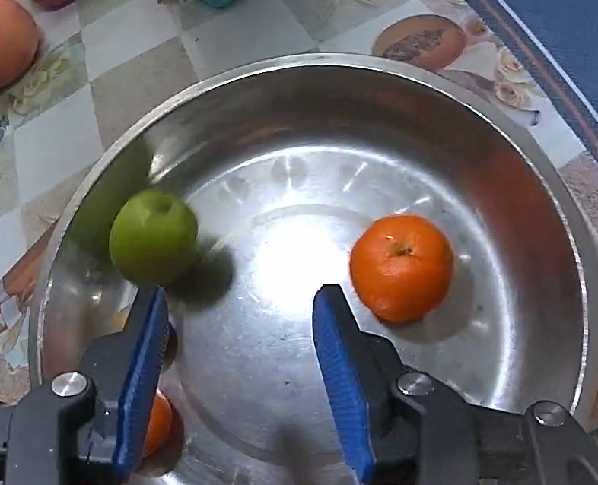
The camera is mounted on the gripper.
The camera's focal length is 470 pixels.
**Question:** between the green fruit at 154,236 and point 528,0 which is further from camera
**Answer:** I'd go with point 528,0.

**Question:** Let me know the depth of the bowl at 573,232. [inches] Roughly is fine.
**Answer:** About 6 inches.

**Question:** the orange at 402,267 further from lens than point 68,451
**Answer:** yes

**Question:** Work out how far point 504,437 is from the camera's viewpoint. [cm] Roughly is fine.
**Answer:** It's about 7 centimeters away.

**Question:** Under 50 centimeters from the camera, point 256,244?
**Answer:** yes

